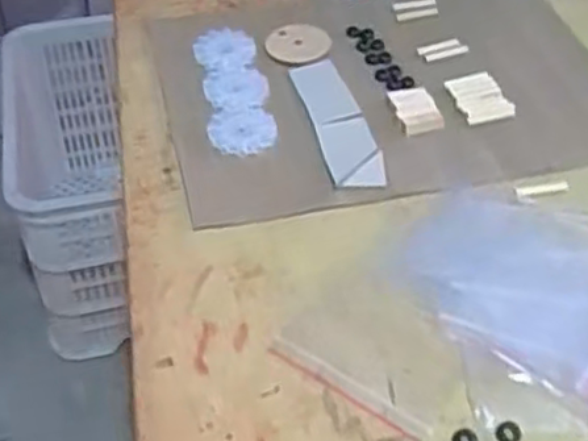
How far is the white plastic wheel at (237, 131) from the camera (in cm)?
49.8
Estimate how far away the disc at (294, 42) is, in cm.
56.7
